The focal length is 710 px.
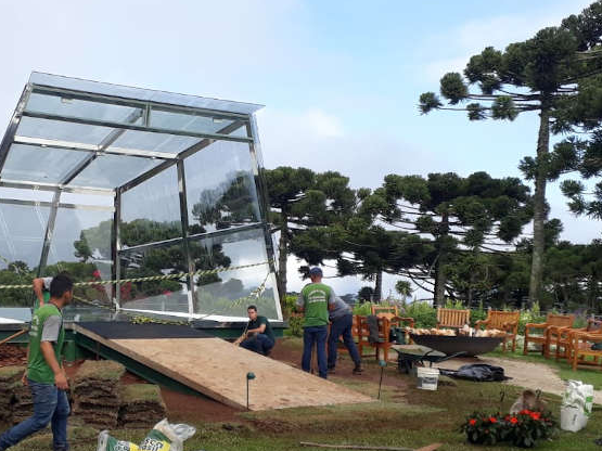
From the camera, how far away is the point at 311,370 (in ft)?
37.5

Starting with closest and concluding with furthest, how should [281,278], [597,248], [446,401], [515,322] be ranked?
[446,401] → [515,322] → [597,248] → [281,278]

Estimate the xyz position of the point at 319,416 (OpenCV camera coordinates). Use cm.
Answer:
(20, 212, 789)

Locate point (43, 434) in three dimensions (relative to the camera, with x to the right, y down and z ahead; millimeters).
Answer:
(-2447, 1989, 6597)

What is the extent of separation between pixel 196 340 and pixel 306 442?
451 centimetres

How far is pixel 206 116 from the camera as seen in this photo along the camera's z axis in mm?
13187

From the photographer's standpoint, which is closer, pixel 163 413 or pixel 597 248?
pixel 163 413

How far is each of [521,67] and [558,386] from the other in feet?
74.6

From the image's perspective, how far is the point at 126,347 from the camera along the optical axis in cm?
934

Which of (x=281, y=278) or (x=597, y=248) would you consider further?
(x=281, y=278)

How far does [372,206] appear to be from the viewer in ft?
120

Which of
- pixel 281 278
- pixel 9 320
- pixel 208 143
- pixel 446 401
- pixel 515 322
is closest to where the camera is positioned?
pixel 446 401

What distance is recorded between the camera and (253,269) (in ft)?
45.9

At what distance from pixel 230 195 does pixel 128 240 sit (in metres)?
3.62

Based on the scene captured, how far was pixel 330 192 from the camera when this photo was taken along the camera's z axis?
40.4m

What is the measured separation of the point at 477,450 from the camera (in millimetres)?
6683

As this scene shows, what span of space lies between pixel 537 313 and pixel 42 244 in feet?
51.8

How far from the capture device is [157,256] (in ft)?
52.0

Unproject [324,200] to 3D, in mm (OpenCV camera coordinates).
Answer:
(1308, -1427, 40094)

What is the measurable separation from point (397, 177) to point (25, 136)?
90.2 ft

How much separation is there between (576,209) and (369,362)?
66.4ft

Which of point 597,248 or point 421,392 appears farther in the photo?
point 597,248

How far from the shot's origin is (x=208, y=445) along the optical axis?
6383mm
